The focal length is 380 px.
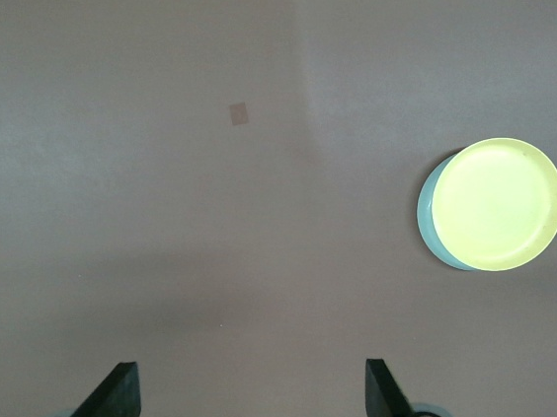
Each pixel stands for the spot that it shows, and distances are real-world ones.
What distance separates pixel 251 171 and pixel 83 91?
0.877 feet

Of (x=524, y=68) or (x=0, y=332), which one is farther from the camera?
(x=0, y=332)

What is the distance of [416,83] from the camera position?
54.8 cm

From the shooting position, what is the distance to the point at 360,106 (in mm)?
551

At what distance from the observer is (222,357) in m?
0.58

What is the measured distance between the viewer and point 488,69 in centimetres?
54.5

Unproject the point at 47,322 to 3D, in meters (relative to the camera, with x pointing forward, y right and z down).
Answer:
(0.582, -0.358, 0.178)

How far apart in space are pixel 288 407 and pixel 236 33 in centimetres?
56.7

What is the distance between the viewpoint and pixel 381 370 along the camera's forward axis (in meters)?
0.13

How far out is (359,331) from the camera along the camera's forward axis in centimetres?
57.7

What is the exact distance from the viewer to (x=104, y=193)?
565 mm

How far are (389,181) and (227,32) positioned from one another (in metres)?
0.31

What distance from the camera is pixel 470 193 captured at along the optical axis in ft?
1.77

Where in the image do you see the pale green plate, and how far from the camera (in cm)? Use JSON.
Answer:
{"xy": [499, 205], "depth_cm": 53.9}

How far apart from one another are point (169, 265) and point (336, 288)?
0.25 metres

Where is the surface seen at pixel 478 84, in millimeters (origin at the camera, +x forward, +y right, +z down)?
(547, 284, -177)
